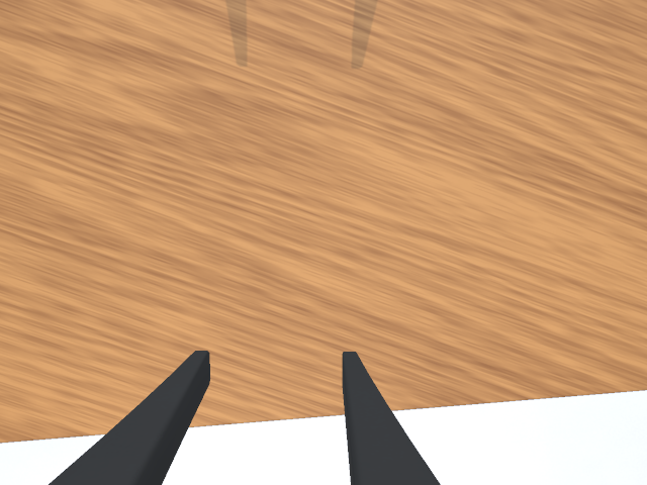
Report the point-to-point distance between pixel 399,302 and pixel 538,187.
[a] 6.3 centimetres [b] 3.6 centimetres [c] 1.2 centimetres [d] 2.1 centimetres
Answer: a
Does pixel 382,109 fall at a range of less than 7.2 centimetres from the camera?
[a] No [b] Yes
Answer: a
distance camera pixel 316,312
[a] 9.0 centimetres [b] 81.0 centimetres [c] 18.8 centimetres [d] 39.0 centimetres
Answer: c
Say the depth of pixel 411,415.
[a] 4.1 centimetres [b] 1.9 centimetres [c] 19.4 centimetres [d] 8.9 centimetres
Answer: c
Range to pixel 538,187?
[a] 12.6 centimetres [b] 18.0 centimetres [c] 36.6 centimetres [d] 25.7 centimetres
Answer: b
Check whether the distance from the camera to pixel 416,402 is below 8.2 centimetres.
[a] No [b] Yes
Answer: a
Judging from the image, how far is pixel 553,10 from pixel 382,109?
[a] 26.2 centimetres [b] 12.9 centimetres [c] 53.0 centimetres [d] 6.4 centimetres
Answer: d
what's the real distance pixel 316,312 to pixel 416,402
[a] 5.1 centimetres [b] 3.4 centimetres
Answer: a
